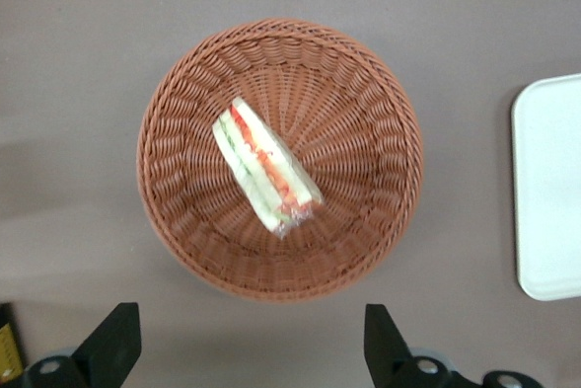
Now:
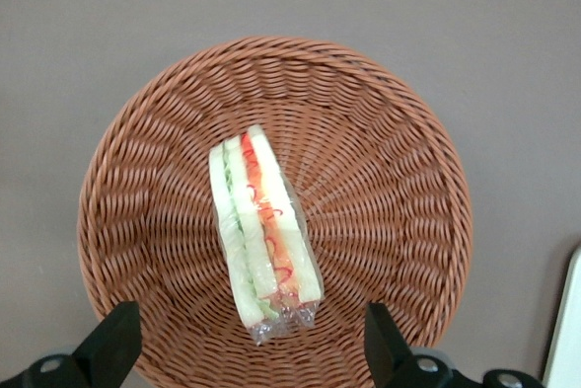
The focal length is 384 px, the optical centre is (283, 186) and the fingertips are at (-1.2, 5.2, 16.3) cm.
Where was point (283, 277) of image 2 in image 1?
[285, 193]
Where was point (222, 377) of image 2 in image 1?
[278, 279]
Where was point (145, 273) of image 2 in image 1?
[201, 227]
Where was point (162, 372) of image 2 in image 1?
[236, 286]
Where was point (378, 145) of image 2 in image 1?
[331, 77]
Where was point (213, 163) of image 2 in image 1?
[217, 135]
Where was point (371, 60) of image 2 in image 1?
[301, 19]
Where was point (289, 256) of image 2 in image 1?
[284, 179]
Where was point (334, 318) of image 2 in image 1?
[343, 213]
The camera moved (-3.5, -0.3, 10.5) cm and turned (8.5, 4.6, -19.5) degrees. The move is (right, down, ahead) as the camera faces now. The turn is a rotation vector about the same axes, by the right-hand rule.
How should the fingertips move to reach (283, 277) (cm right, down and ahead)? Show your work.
In image 1: (285, 193)
Lens distortion: small
Corrected for the turn = (285, 193) rotated by (-8.5, -4.6, 19.5) degrees = (242, 245)
Shift in x = 242 - 283 = -41 px
Pixels from centre = 242 - 283 = -41 px
Depth = (focal length * move right - pixels from centre * move ahead) / shift = (384 * (-3.5) - (-41) * 10.5) / (-41) = (-1344 - (-430.5)) / (-41) = -913.5 / (-41) = 22.3 cm
Right of the camera = (x - centre x) * depth / focal length = (283 - 283) * 22.3 / 384 = 0.0 cm
Down from the camera = (y - centre y) * depth / focal length = (277 - 186) * 22.3 / 384 = 5.3 cm
Offset = (right, down, depth) - fingertips = (0.0, 5.3, 22.3) - (-1.2, 5.2, 16.3) = (1.2, 0.1, 6.0) cm
If I closed now, would that point be between the fingertips? no
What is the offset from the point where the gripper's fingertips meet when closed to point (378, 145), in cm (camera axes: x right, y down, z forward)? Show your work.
In image 1: (331, 77)
Lens distortion: small
Corrected for the turn = (331, 77) rotated by (-8.5, -4.6, 19.5) degrees = (323, 152)
Shift in x = 323 - 378 = -55 px
Pixels from centre = 323 - 283 = 40 px
Depth = (focal length * move right - pixels from centre * move ahead) / shift = (384 * (-3.5) - 40 * 10.5) / (-55) = (-1344 - 420) / (-55) = -1764 / (-55) = 32.1 cm
Right of the camera = (x - centre x) * depth / focal length = (378 - 283) * 32.1 / 384 = 7.9 cm
Down from the camera = (y - centre y) * depth / focal length = (145 - 186) * 32.1 / 384 = -3.4 cm
Offset = (right, down, depth) - fingertips = (7.9, -3.4, 32.1) - (-1.2, 5.2, 16.3) = (9.1, -8.6, 15.8) cm
If I closed now, would that point be between the fingertips? no
